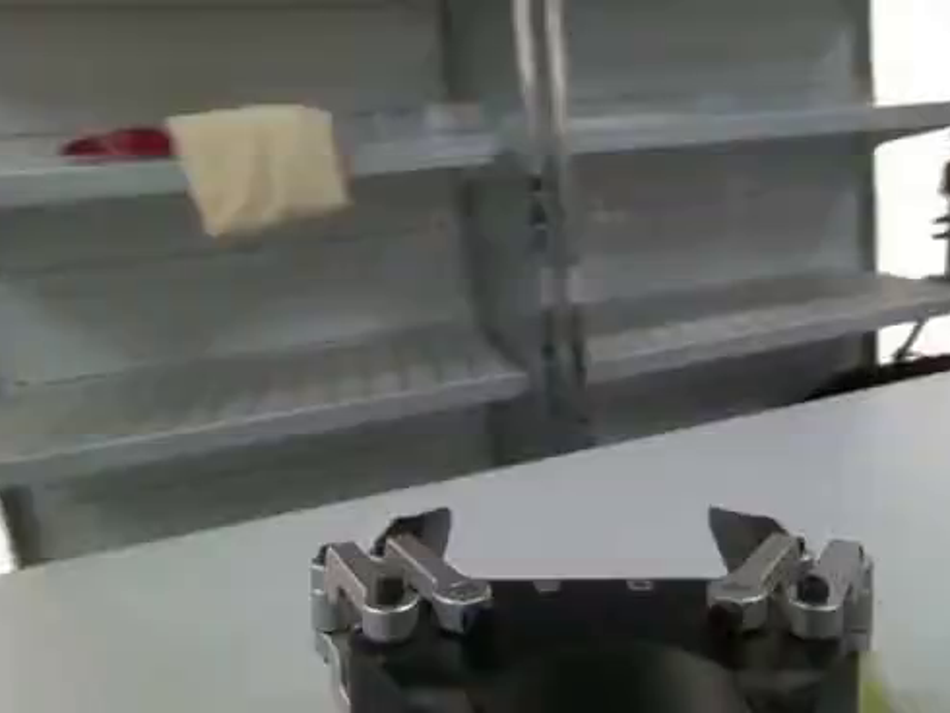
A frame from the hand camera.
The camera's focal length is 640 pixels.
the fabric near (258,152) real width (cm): 19.3
